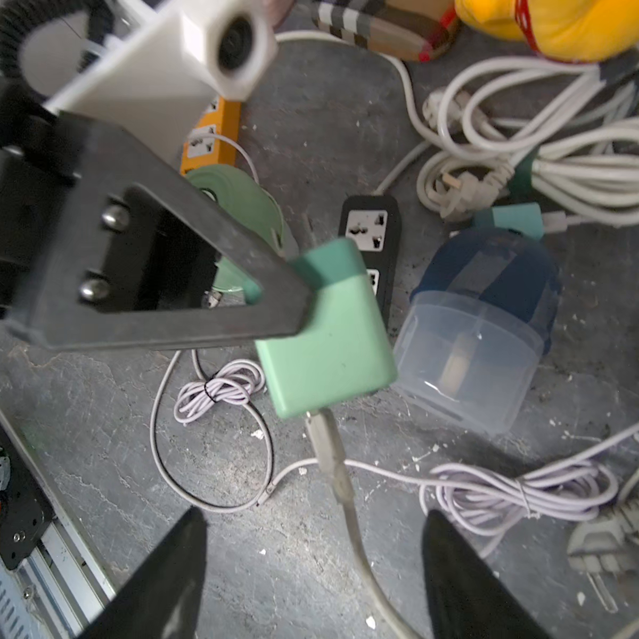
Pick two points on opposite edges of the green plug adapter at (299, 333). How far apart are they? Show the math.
True span ≈ 3.9 cm
Edge pixels: (256, 347), (378, 308)
Span in pixels = sqrt((378 - 256)^2 + (347 - 308)^2) = 128 px
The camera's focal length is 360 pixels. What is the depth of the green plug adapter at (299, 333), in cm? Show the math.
Distance = focal length * true span / span in pixels = 360 * 3.9 / 128 = 11.0 cm
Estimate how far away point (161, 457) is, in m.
0.359
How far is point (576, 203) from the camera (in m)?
0.255
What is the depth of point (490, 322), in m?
0.204
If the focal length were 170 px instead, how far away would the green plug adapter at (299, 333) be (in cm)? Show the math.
Distance = focal length * true span / span in pixels = 170 * 3.9 / 128 = 5.2 cm
